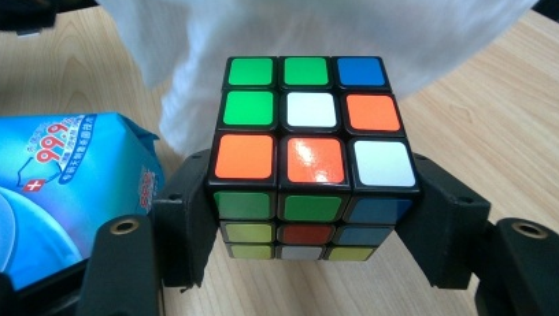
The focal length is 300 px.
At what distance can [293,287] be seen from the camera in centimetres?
16.0

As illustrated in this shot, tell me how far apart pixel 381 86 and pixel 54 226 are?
5.00 inches

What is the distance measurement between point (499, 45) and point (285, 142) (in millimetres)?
329

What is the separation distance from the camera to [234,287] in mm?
160

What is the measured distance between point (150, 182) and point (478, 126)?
0.786 ft

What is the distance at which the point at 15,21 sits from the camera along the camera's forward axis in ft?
0.532

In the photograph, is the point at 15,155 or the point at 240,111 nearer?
the point at 240,111

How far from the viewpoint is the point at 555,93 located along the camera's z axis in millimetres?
254

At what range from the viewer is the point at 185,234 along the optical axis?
2.41 inches

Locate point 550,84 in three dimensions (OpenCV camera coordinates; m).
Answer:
(0.235, -0.064, 0.261)

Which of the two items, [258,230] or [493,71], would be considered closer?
[258,230]

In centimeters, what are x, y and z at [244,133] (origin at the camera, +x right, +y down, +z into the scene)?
(-0.9, -0.6, 7.4)

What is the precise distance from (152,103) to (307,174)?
0.216m

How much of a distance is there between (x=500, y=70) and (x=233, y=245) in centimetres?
30.0

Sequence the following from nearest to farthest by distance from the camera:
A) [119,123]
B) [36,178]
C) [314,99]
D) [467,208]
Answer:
1. [467,208]
2. [314,99]
3. [36,178]
4. [119,123]

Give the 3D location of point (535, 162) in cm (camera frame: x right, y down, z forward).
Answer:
(18.0, 0.3, 21.1)

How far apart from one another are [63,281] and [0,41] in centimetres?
37.1

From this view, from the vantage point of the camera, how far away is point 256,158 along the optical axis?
2.74 inches

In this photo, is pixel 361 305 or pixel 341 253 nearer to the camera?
pixel 341 253

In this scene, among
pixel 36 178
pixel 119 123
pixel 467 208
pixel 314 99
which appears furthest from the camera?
pixel 119 123

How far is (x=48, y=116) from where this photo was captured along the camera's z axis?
14.2 cm

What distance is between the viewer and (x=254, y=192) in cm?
6.7

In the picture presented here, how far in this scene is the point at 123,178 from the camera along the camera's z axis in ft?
0.458
